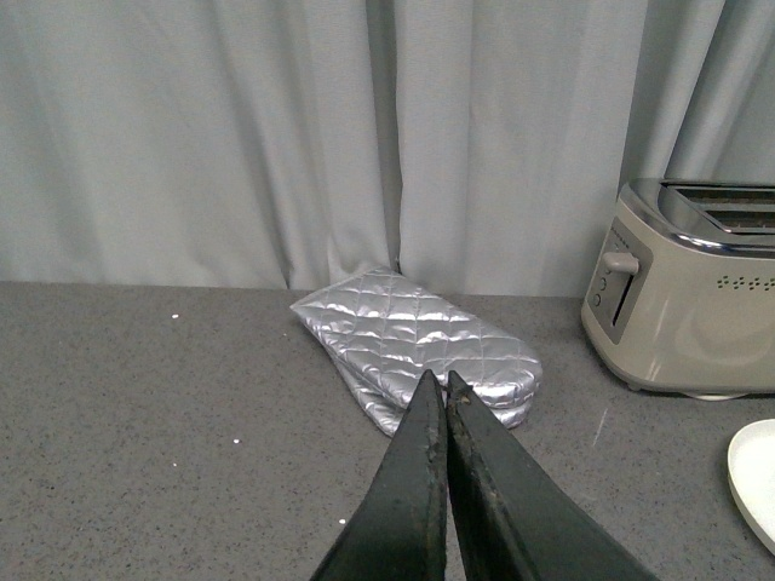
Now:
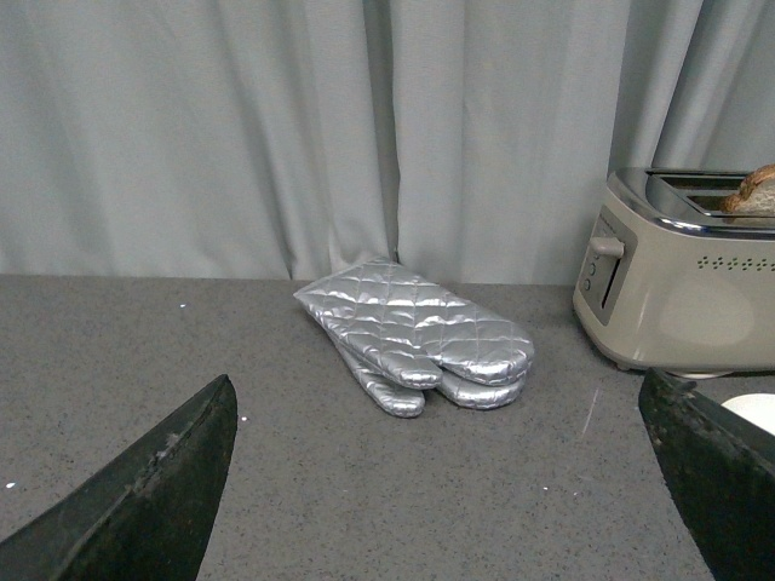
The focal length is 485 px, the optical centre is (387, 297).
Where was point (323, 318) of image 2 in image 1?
[321, 333]
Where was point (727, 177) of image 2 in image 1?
[746, 189]
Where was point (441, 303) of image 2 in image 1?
[444, 317]
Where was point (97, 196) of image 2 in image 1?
[86, 202]
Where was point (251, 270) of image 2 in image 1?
[246, 279]
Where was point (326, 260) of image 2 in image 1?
[324, 270]
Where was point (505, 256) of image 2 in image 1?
[510, 266]
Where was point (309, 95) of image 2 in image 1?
[308, 98]
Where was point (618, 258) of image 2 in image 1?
[631, 274]
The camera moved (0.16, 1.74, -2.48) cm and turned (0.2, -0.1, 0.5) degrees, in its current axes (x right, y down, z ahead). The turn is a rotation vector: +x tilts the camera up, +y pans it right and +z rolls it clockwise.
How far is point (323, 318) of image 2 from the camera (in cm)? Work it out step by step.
In image 1: (321, 333)
Lens distortion: small
Without the rotation = (321, 333) rotated by (-0.2, 0.1, -0.5) degrees = (322, 335)
Parallax in y = 335 − 318 = 17 px
Pixels from centre = 335 − 297 = 38 px
Depth = (focal length × move down − pixels from centre × move ahead) / parallax = (485 × 1.74 − 38 × (-2.48)) / 17 = (843.9 − (-94.24)) / 17 = 938.14 / 17 = 55.2 cm
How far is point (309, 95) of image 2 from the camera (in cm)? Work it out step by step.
In image 1: (308, 98)
Lens distortion: small
Without the rotation = (308, 98) rotated by (-0.2, 0.1, -0.5) degrees = (307, 101)
Parallax in y = 101 − 95 = 6 px, too small to triangulate
Estimated depth ≈ 55.7 cm
